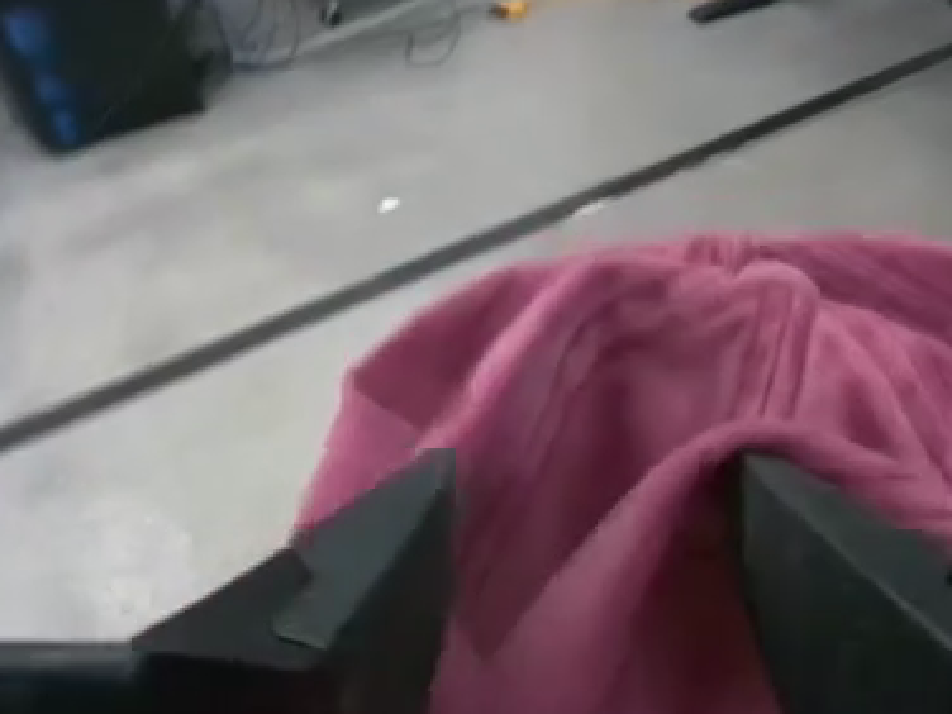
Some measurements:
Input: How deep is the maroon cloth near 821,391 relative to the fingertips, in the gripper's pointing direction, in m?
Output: Roughly 0.011 m.
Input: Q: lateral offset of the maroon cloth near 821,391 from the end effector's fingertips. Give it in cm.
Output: 3.2 cm to the right, roughly.
